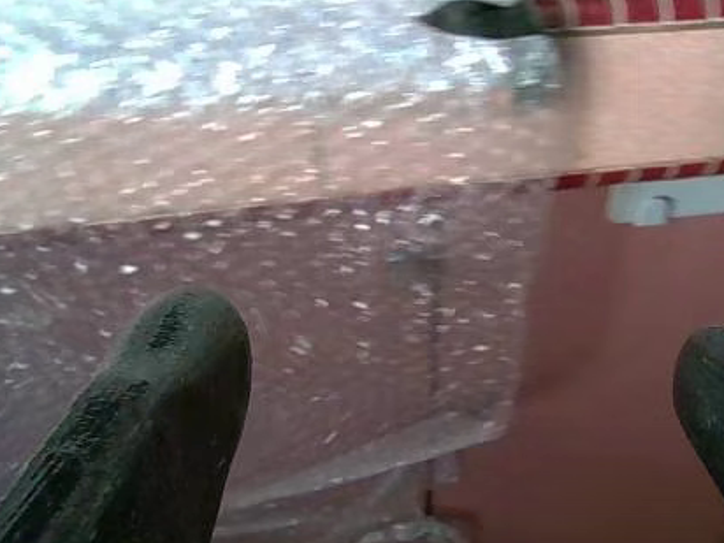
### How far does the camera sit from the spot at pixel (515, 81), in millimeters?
259 millimeters.

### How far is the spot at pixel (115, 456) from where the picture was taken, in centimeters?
7 centimeters.

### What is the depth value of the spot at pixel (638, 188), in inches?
15 inches.

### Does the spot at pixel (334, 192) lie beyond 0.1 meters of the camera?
Yes.

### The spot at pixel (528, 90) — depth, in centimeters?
26 centimeters.

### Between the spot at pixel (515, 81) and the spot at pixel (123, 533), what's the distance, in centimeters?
23 centimeters.

